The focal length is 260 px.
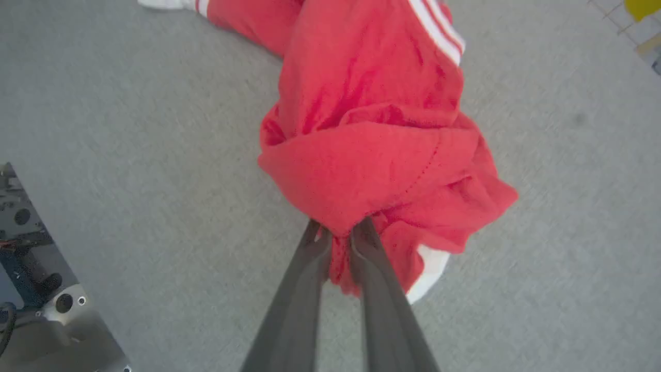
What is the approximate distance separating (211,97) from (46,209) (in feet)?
0.427

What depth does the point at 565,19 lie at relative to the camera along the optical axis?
0.226m

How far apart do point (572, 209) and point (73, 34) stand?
15.09 inches

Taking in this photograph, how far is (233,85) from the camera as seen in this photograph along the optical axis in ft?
0.564

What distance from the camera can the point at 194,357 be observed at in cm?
14.5

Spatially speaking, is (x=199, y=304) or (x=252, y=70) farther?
(x=252, y=70)

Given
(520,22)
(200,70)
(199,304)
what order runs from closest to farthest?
(199,304), (200,70), (520,22)

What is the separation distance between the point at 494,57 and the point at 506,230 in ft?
0.443

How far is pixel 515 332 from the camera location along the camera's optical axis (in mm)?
152

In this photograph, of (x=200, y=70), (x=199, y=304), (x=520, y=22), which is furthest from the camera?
(x=520, y=22)

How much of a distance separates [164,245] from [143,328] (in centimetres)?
5.0

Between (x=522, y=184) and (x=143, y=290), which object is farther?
(x=522, y=184)

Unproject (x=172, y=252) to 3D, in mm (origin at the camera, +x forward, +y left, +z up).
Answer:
(154, 98, -42)

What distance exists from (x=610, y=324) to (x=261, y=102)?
0.275 m

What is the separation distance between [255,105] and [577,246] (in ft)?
0.779

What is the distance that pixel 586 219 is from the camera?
0.568ft

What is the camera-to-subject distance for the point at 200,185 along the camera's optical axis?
161 mm

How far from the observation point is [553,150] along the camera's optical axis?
183 millimetres

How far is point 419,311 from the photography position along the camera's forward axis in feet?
0.499

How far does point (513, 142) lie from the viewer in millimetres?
181

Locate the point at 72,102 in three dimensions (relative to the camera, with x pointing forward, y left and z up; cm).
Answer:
(16.9, 18.1, 5.7)

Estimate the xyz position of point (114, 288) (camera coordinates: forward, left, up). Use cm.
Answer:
(15.0, 13.2, -6.3)

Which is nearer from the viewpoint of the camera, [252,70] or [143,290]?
[143,290]
